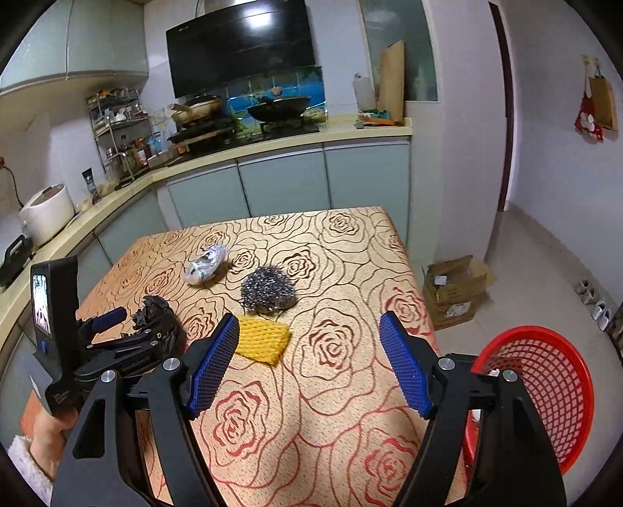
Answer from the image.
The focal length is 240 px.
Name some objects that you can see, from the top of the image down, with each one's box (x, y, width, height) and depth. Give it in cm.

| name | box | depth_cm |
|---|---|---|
| brown paper bag | [377, 41, 28, 81] | 83.8 |
| black wok | [248, 96, 63, 26] | 94.3 |
| clear plastic bag | [181, 245, 46, 40] | 32.6 |
| cardboard box | [423, 255, 73, 75] | 81.9 |
| yellow sponge | [236, 316, 54, 49] | 23.6 |

